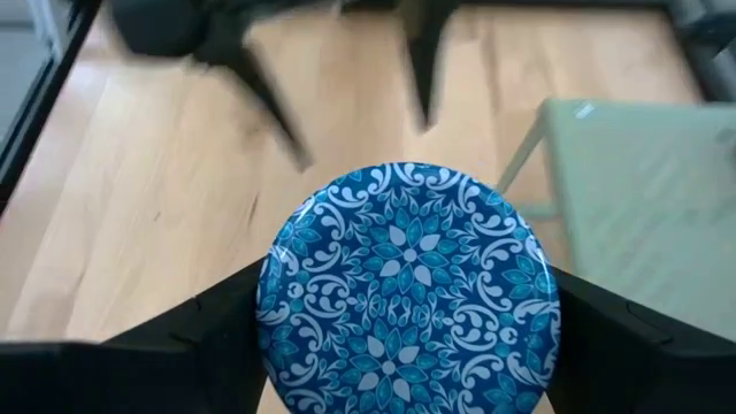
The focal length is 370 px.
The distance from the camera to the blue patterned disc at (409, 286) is 3 in.
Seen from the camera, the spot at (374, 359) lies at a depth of 3 in.
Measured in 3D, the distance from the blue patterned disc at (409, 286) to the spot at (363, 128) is 13 in.
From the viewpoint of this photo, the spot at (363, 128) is 15 in away.
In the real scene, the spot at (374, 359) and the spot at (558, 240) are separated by 13 in, point to point.
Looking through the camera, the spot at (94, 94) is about 16 in away.
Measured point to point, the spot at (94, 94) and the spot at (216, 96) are 5 in apart.
